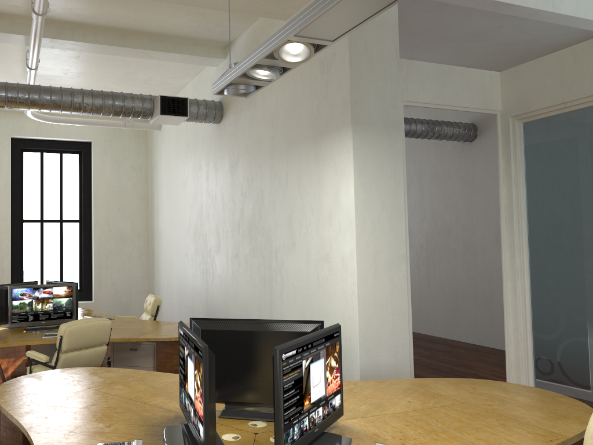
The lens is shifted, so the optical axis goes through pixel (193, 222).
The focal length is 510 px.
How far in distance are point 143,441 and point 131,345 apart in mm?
3378

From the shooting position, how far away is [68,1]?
222 inches

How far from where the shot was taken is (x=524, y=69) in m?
4.85

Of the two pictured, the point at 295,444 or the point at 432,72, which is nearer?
the point at 295,444

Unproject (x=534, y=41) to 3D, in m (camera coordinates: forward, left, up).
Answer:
(6.95, -4.61, 2.45)

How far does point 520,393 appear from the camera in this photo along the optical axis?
3356 mm

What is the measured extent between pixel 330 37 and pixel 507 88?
315 cm

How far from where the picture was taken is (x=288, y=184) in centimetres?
546

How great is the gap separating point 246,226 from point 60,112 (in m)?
2.76

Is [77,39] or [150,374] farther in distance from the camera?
[77,39]

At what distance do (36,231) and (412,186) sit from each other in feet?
40.2

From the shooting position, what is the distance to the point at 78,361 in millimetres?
5132

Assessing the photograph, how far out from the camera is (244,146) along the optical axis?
6488 millimetres

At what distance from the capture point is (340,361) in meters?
2.83

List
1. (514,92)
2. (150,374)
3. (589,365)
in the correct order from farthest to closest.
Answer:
(514,92) > (589,365) > (150,374)

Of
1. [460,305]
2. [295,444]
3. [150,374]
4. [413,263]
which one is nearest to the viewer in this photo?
[295,444]

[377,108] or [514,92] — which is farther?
[514,92]

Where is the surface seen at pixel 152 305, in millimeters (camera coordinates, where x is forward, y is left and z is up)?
(7416, 597, -1192)

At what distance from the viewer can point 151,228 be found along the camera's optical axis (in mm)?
10682

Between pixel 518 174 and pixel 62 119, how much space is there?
284 inches

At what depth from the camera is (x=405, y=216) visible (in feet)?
15.2

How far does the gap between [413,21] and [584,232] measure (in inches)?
126

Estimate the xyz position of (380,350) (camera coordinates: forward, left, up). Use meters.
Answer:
(4.44, -1.62, -1.10)
